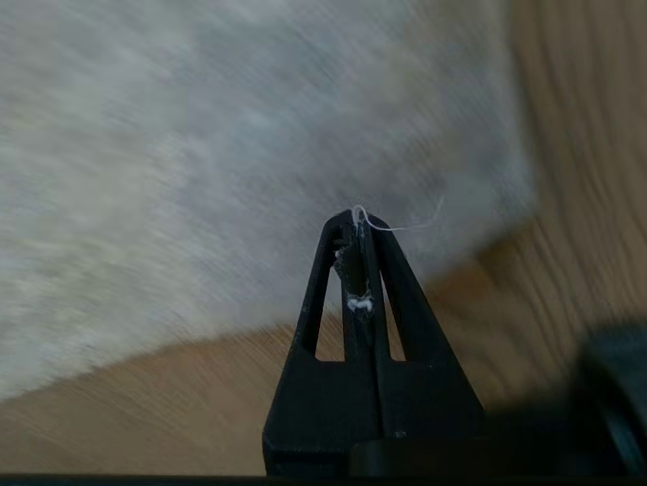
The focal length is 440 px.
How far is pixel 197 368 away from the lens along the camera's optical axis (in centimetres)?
36.6

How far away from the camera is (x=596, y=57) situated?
0.732 ft

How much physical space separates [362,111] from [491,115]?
0.068m

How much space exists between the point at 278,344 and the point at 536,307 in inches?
8.13

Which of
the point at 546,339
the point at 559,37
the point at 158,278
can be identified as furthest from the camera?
the point at 546,339

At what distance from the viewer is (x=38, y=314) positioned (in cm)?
30.4

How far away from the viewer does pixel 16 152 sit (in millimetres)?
226

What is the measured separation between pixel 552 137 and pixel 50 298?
1.092ft

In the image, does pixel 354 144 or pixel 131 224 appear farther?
pixel 131 224

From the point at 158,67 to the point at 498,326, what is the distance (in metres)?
0.308

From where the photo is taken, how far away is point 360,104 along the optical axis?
0.697ft

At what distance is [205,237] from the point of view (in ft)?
0.854

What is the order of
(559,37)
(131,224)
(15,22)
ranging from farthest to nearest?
(131,224) > (559,37) > (15,22)

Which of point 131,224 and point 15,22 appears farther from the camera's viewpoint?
point 131,224

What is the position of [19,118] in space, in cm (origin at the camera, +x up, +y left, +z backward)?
(6.1, 15.0, -21.4)

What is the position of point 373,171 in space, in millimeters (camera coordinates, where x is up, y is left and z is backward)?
(38, -27, -236)

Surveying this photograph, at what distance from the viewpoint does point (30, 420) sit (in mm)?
409

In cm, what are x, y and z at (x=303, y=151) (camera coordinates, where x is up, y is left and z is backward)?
(4.7, 1.0, -22.7)

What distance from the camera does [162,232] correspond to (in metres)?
0.259

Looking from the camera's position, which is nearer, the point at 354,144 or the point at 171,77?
the point at 171,77

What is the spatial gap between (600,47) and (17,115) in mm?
290

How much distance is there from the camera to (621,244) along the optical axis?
1.010 feet

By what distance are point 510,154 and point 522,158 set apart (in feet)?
0.040
